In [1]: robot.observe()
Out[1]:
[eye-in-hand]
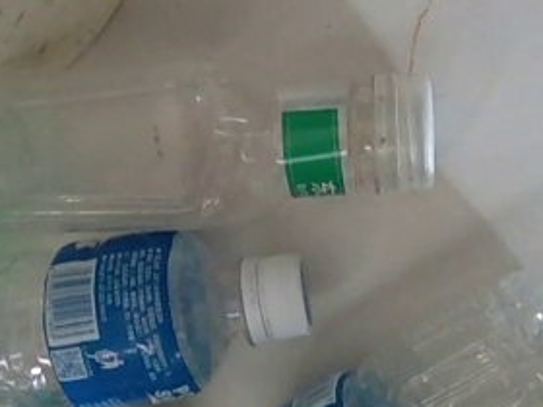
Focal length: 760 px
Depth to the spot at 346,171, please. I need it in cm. ~25.4cm.
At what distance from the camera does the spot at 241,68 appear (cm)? ~30.1cm.
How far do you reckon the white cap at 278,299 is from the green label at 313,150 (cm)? ~5.2cm.
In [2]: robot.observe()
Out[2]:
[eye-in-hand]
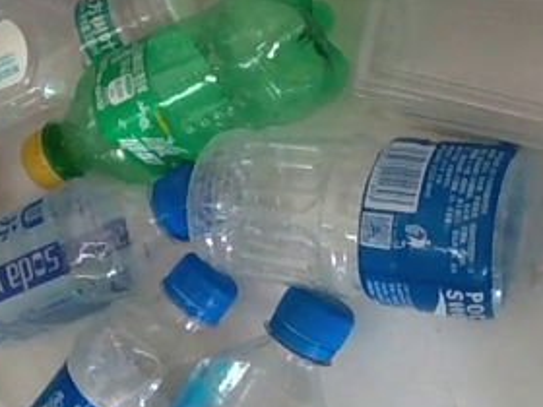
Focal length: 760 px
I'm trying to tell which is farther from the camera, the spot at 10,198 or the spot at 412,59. The spot at 10,198.
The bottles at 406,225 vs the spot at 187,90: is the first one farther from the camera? No.
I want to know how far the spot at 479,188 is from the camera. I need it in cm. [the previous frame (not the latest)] ~27.7cm.
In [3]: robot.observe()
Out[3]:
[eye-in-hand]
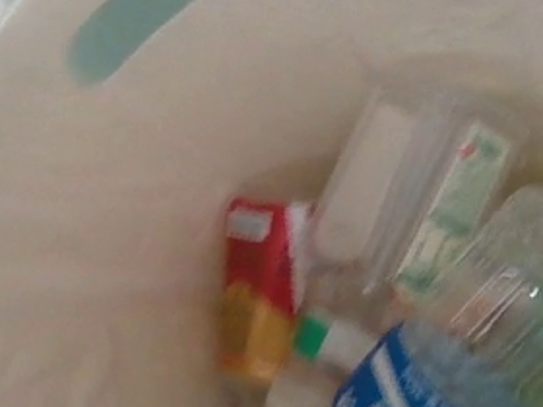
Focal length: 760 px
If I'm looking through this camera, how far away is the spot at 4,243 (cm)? ~27.6cm.
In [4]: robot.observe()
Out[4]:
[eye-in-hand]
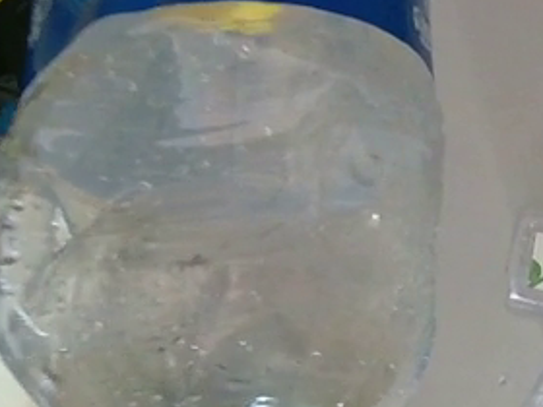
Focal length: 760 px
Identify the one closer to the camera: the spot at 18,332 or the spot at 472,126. The spot at 18,332.
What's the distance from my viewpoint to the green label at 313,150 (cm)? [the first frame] ~25.1cm.
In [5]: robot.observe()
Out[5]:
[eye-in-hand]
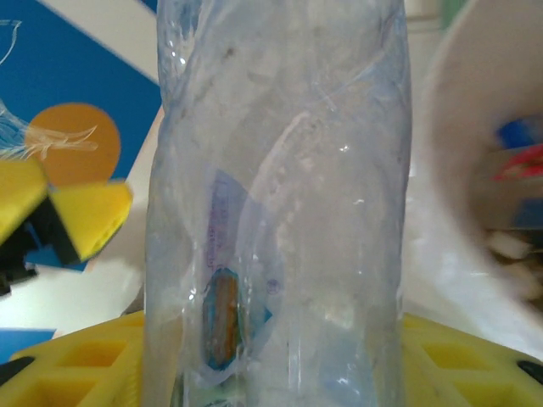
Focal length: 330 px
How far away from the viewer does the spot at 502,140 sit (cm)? ~26.7cm.
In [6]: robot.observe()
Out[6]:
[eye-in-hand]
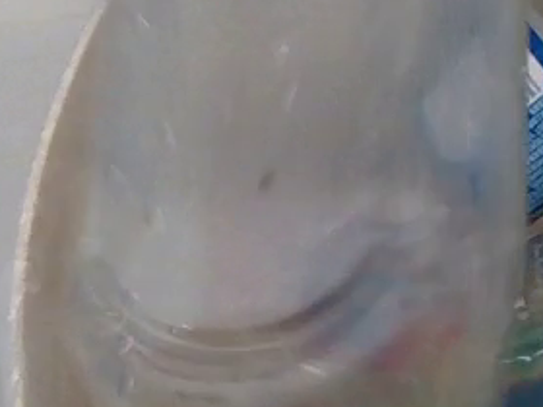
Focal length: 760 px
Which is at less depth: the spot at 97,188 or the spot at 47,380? The spot at 47,380.
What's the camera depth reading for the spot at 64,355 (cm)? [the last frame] ~15.1cm.
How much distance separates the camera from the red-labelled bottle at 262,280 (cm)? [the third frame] ~36.4cm.
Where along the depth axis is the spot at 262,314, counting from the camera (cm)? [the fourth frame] ~7.8cm.
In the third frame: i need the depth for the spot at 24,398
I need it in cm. ~26.3cm.
